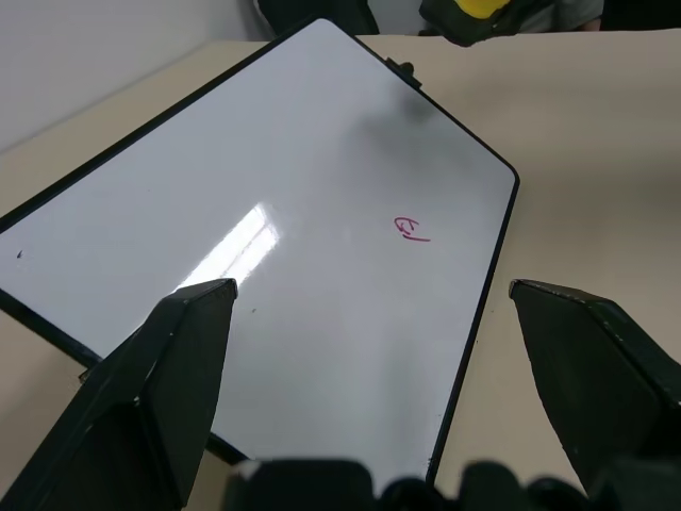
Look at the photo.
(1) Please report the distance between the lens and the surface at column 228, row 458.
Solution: 149 millimeters.
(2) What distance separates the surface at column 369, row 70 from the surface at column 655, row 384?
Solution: 292 millimeters.
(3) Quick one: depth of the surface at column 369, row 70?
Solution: 305 millimeters.
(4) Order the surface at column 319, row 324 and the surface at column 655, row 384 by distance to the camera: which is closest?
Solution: The surface at column 655, row 384.
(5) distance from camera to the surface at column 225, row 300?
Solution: 100 millimeters.
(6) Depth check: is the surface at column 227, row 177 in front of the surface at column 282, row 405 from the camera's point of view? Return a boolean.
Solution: False
